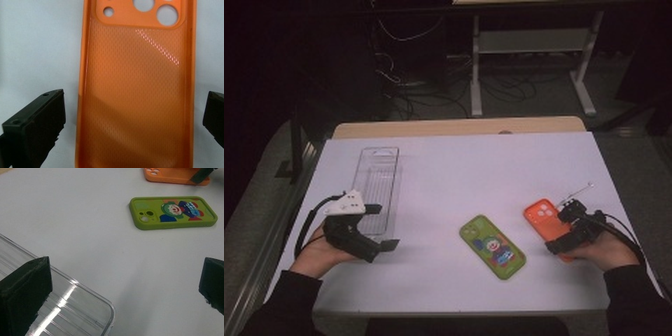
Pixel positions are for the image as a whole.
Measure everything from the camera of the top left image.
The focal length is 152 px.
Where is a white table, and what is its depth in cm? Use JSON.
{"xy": [33, 45], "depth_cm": 10.7}
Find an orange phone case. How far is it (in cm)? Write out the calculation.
Position in the image: (136, 87)
Edge pixels: (79, 82), (194, 85)
Span in the image = √((194 − 79)² + (85 − 82)²) = 115 px
True span ≈ 7.8 cm
Distance = focal length × true span / span in the image = 152 × 7.8 / 115 = 10.3 cm
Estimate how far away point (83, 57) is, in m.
0.103
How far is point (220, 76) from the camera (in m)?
0.107
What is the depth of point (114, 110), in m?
0.104
